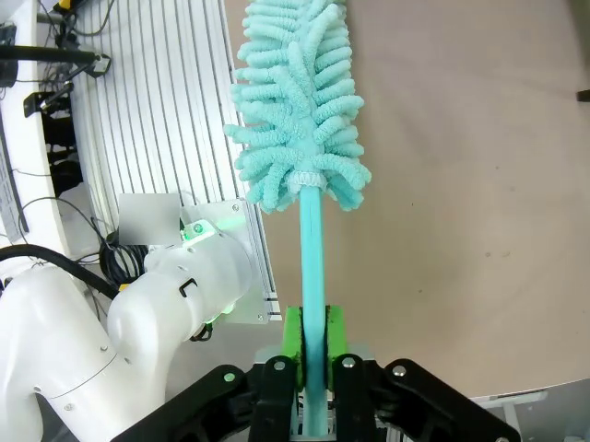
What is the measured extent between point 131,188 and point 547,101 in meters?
0.707

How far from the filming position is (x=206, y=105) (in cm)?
52.9

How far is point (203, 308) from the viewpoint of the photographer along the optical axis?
1.518 ft

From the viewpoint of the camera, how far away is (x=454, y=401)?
3.19 inches

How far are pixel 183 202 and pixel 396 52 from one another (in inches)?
17.57

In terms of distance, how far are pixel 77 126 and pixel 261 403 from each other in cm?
78.8

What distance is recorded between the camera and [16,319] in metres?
0.236

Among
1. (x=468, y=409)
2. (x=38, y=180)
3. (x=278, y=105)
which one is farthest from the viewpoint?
(x=38, y=180)

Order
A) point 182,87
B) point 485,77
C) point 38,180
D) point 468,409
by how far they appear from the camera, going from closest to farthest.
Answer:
point 468,409, point 485,77, point 182,87, point 38,180

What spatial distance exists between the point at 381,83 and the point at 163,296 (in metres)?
0.366

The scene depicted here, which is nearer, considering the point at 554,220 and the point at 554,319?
the point at 554,220

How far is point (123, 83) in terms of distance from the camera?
56.6cm

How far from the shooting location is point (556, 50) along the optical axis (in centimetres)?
24.1

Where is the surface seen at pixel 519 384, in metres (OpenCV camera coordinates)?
(0.318, 0.220, 0.357)

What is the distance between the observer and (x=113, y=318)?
36.9 cm

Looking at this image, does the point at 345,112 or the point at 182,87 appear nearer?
the point at 345,112

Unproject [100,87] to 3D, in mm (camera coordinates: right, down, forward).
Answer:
(-415, -305, 585)

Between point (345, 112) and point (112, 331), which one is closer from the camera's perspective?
point (345, 112)

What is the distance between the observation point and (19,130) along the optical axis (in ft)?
1.847

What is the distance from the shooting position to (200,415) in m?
0.085

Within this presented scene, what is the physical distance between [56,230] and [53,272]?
414mm

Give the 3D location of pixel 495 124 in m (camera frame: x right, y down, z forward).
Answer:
(0.209, -0.109, 0.291)

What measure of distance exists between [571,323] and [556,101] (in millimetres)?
278
